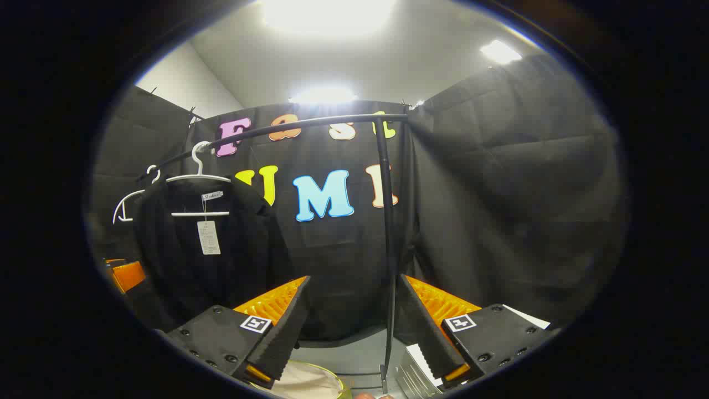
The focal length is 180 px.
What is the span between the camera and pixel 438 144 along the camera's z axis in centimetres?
82.5

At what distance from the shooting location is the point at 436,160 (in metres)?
0.865

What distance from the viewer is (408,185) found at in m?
0.992

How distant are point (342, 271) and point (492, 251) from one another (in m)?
0.761

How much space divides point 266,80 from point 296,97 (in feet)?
2.228

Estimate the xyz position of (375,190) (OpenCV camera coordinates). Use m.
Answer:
(0.111, -0.084, 1.001)

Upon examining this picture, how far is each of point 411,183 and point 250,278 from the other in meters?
0.925

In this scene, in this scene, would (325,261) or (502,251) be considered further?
(325,261)

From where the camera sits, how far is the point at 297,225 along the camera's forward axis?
0.922 m

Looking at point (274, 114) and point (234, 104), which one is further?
point (234, 104)

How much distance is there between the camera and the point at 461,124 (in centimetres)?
66.3

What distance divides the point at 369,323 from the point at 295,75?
344.6cm

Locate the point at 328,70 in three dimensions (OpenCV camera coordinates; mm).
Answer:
(-407, -2235, 1889)

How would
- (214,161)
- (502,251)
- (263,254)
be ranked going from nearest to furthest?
(263,254)
(502,251)
(214,161)

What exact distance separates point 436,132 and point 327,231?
85.3 cm

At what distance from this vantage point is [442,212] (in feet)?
2.658

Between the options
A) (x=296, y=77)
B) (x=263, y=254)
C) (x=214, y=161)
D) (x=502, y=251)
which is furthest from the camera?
(x=296, y=77)

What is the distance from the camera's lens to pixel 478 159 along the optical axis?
0.608 metres

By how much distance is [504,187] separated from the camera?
0.491 m

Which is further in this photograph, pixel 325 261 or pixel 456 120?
pixel 325 261

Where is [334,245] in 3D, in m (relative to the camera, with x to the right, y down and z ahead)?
(-0.116, 0.256, 0.929)

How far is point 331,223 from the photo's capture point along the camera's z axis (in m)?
0.946

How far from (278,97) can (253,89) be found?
1.694ft
